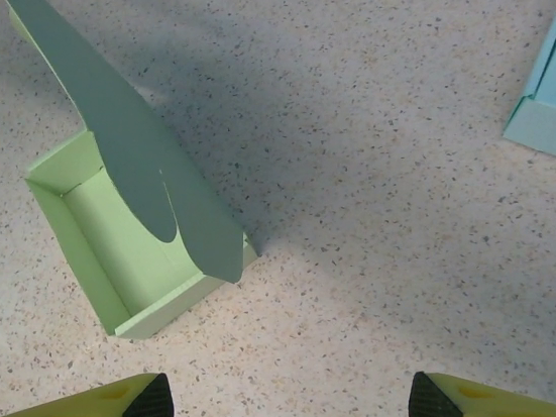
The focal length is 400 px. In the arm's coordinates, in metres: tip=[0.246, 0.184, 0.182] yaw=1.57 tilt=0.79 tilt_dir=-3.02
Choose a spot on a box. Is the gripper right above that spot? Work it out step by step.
Box: pixel (112, 257)
Where the gripper would land: (324, 385)
Error right in the image ≈ -0.159 m
Error up in the image ≈ 0.093 m
Image right, in the arm's axes = (cos(yaw), sin(yaw)) = (cos(1.57), sin(1.57)) = (0.001, 1.000)
Image up, in the arm's axes = (-sin(yaw), cos(yaw)) = (-1.000, 0.001)
Move = error right × image right + error up × image up = -0.159 × (0.001, 1.000) + 0.093 × (-1.000, 0.001) = (-0.093, -0.159) m
Target = tip + move = (0.246, 0.184) + (-0.093, -0.159) = (0.153, 0.025) m
Distance to move = √((-0.093)² + (-0.159)²) = 0.184 m
Lined up (within 0.02 m)? 0.184 ≥ 0.02, so no
